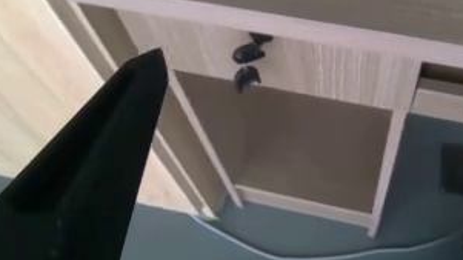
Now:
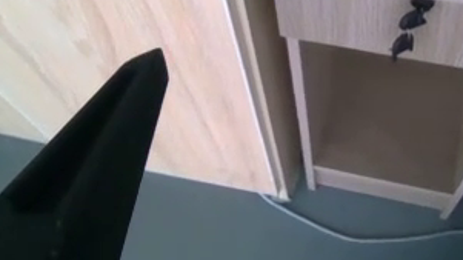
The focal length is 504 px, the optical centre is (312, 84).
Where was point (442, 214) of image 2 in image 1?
[369, 232]
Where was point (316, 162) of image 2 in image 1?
[236, 181]
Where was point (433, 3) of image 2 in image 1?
[270, 38]
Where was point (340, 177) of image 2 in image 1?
[265, 196]
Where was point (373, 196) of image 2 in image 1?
[301, 213]
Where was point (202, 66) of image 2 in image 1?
[75, 93]
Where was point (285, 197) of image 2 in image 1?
[211, 216]
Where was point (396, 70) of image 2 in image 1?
hidden
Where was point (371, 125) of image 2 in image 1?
[295, 143]
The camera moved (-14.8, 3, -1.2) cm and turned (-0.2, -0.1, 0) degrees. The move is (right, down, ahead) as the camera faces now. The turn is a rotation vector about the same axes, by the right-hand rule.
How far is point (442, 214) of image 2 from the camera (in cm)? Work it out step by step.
Match in image 1: (369, 232)
Lens distortion: small
Without the rotation = (369, 232) rotated by (0.2, 0.1, 0) degrees = (370, 230)
Disparity in x = 370 − 442 = -72 px
Pixels from centre = 370 − 312 = 58 px
Depth = (focal length × move right − pixels from centre × move ahead) ÷ disparity = (504 × (-14.8) − 58 × (-1.2)) ÷ (-72) = (-7459.2 − (-69.6)) ÷ (-72) = -7389.6 ÷ (-72) = 102.6 cm
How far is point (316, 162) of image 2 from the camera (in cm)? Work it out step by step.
Match in image 1: (236, 181)
Lens distortion: small
Without the rotation = (236, 181) rotated by (0.2, 0.1, 0) degrees = (237, 179)
Disparity in x = 237 − 316 = -79 px
Pixels from centre = 237 − 312 = -75 px
Depth = (focal length × move right − pixels from centre × move ahead) ÷ disparity = (504 × (-14.8) − (-75) × (-1.2)) ÷ (-79) = (-7459.2 − 90) ÷ (-79) = -7549.2 ÷ (-79) = 95.6 cm
